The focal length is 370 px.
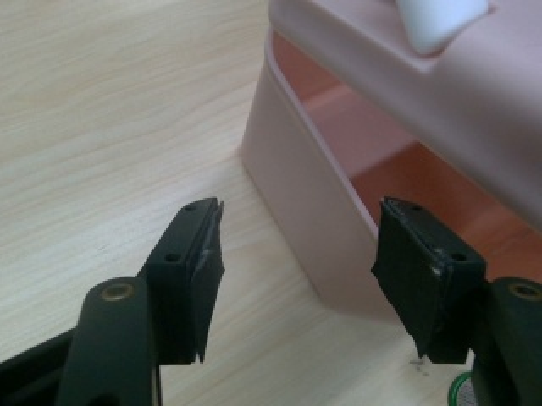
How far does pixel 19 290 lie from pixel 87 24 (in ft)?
0.62

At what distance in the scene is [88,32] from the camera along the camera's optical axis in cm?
26.3

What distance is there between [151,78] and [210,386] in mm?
215

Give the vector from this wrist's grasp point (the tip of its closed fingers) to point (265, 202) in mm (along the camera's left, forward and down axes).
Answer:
(12, 149, -8)

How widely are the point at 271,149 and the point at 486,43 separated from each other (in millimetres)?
120

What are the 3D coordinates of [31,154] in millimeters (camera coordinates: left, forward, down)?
(156, 235, -31)

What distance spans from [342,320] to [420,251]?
0.19 meters

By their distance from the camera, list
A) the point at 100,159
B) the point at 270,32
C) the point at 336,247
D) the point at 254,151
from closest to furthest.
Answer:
the point at 270,32 < the point at 336,247 < the point at 254,151 < the point at 100,159

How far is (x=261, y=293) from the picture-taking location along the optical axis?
24.8cm

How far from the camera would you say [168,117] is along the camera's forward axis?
0.859ft

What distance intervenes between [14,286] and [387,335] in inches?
9.61

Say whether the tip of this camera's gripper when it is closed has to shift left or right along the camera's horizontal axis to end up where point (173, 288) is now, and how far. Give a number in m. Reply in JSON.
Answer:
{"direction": "left", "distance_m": 0.027}

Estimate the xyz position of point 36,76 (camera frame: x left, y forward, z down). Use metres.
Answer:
(0.161, 0.247, -0.086)

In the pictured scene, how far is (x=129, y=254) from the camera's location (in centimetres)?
23.6

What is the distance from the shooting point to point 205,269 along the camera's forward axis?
0.267ft

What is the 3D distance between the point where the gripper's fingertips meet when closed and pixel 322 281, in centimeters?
12.8

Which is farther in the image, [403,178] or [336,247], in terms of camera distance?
[403,178]

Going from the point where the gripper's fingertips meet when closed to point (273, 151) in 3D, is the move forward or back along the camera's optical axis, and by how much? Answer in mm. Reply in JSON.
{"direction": "forward", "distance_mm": 81}

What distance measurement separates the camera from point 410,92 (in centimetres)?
10.3

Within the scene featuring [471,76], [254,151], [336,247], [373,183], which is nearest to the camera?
[471,76]

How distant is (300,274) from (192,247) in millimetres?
187

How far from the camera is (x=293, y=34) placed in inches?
5.25

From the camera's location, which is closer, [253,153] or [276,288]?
[253,153]

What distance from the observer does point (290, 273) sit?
0.26 m

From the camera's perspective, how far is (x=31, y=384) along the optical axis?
0.199ft

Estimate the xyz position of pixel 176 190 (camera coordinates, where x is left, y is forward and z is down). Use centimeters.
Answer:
(6.5, 25.2, -0.9)

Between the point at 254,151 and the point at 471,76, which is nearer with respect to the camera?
the point at 471,76
